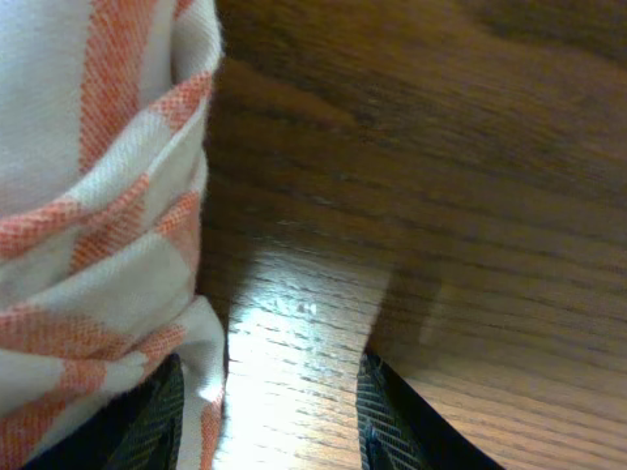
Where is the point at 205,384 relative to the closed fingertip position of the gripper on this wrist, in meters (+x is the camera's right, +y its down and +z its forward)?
(-0.015, 0.000, 0.002)

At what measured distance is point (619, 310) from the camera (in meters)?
0.09

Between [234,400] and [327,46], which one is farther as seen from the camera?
[234,400]

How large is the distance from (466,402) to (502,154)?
5.8 centimetres

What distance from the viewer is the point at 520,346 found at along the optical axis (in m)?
0.09

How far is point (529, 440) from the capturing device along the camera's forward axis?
0.347 ft

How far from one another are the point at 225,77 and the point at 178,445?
7.6 centimetres

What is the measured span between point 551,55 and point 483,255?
36 mm

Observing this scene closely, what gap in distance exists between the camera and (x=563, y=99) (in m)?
0.07

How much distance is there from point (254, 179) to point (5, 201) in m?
0.04

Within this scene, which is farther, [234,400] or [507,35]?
[234,400]

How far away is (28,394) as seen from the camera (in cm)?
6.0

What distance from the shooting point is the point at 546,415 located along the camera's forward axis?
0.10m

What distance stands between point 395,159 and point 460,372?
0.169 ft

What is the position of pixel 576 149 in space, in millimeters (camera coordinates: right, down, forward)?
(45, -15, 77)

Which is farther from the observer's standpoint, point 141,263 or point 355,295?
point 355,295

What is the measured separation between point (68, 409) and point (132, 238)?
0.098ft

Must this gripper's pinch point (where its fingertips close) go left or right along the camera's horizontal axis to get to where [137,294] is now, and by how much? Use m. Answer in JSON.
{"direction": "left", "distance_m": 0.021}

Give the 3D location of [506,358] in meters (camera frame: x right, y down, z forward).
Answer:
(0.041, 0.027, 0.096)

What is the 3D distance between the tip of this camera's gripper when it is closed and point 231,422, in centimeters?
2.1

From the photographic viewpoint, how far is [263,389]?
0.333 ft

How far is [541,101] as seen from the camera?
74mm

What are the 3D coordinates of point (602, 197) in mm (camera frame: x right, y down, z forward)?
(51, -7, 81)

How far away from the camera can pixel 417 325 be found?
9.3cm
